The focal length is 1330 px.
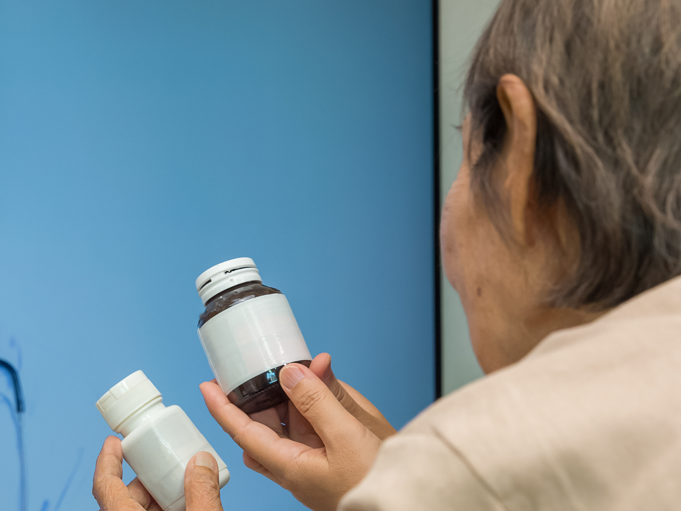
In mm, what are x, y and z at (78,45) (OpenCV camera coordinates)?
(-358, -289, 1815)

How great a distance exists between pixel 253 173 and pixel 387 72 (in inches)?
10.6

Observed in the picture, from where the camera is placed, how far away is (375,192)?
2.00m

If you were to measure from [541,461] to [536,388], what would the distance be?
4 centimetres

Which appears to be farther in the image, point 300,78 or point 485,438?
point 300,78

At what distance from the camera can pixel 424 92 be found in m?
2.06

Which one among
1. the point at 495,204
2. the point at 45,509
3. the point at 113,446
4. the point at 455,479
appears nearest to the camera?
the point at 455,479

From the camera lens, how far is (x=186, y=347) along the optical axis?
6.07 feet

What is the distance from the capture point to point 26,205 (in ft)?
5.82

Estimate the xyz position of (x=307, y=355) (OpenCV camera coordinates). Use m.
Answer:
(-0.03, 0.08, 1.05)

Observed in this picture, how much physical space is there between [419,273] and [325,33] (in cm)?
38

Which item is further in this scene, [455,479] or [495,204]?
[495,204]

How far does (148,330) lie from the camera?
5.98 ft

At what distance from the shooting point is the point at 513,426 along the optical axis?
0.58 meters

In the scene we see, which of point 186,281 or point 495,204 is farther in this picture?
point 186,281

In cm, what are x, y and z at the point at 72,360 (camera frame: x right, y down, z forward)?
(-36, 14, 177)

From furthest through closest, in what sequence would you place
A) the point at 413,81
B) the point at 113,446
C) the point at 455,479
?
the point at 413,81
the point at 113,446
the point at 455,479

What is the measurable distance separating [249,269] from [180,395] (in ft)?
2.72

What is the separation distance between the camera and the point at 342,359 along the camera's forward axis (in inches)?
77.3

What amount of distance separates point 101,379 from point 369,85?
597 mm

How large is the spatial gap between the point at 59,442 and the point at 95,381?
98 millimetres

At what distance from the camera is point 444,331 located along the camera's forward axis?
221 centimetres

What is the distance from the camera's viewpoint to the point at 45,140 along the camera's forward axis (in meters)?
1.79
